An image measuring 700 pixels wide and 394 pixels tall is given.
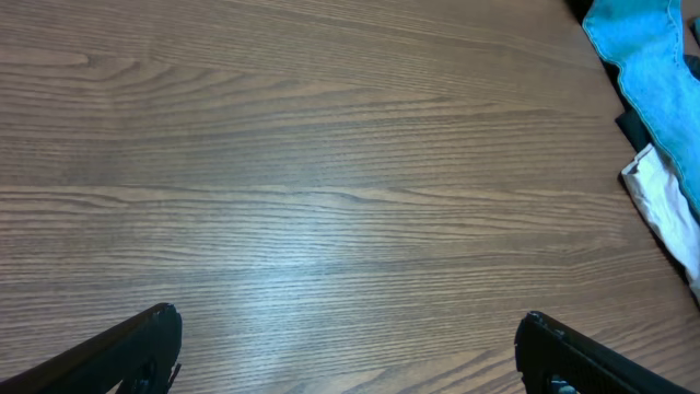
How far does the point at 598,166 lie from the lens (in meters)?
0.481

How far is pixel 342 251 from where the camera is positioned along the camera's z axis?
32.2cm

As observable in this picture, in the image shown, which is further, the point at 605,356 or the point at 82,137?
the point at 82,137

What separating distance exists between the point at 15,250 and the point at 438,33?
0.484 metres

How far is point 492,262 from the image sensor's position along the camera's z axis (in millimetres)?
372

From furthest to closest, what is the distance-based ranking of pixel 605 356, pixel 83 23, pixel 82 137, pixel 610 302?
pixel 610 302 > pixel 83 23 > pixel 82 137 > pixel 605 356

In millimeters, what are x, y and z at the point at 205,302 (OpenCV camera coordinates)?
(-112, 80, 272)

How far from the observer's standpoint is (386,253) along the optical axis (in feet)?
1.102

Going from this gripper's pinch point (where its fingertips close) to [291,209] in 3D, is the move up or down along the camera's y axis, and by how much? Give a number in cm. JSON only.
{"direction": "up", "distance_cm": 2.3}

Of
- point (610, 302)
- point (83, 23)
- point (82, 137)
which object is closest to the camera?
point (82, 137)

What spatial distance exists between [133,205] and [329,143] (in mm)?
179

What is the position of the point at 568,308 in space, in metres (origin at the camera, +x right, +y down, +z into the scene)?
(0.237, 0.120, 0.383)

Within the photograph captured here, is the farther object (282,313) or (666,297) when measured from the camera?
(666,297)

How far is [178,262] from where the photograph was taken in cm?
27.6

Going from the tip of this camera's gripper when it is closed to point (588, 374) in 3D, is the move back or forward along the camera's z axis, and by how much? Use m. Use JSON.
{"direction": "back", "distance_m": 0.027}

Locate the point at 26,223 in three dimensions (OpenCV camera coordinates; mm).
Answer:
(-232, 19, 252)

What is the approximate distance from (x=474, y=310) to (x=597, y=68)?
0.472 m

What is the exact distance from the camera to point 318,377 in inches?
11.05

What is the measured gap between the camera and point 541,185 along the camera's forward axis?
433 millimetres

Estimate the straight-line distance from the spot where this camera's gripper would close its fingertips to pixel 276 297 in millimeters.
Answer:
210

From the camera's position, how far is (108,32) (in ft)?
1.050

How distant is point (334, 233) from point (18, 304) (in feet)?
0.751

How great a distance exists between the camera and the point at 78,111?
0.288m

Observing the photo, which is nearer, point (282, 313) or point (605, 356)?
point (605, 356)

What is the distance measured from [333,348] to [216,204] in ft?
0.508

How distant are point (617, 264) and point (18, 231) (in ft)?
1.945

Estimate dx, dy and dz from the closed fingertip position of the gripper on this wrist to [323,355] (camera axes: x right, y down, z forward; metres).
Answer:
(-0.021, 0.094, 0.192)
